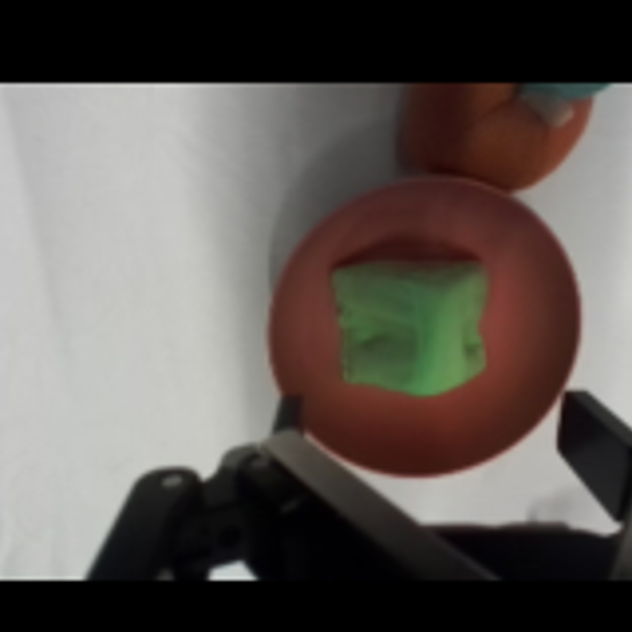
> What is the depth value of point x=207, y=444? I need it in centimeters. Number only.
34.8
> At what distance from the camera does the green triangle at pixel x=412, y=329 appear? I need it in centimeters. Number only.
28.6
> Let me check the distance from the green triangle at pixel x=412, y=329 to point x=357, y=167. I need it in centimeters. Number only.
10.6
> How far does point x=100, y=163 lie from the point of view of this shot? I need it in centimeters. Number only.
30.1
> Give the depth of point x=183, y=207 relative to the camera. I need it in centimeters. Number only.
30.7
